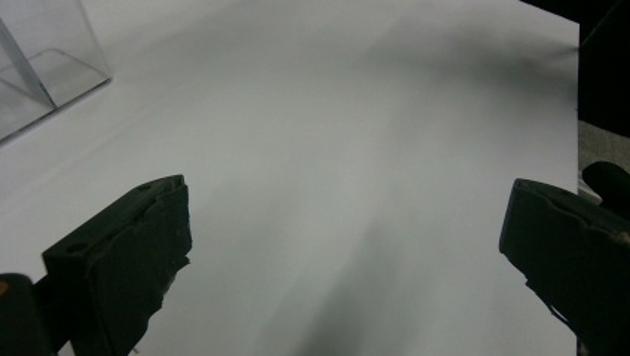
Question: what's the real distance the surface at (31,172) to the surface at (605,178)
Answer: 0.370 meters

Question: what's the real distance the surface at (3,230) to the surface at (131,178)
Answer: 0.057 meters

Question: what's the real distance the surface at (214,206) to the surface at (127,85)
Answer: 0.119 meters

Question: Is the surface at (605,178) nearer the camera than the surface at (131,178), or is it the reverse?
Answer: the surface at (131,178)

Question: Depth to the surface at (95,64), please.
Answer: 0.205 meters

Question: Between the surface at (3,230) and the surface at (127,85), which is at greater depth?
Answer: the surface at (127,85)

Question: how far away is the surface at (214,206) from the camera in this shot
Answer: 0.172 meters

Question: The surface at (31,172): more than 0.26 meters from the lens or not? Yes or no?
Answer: no

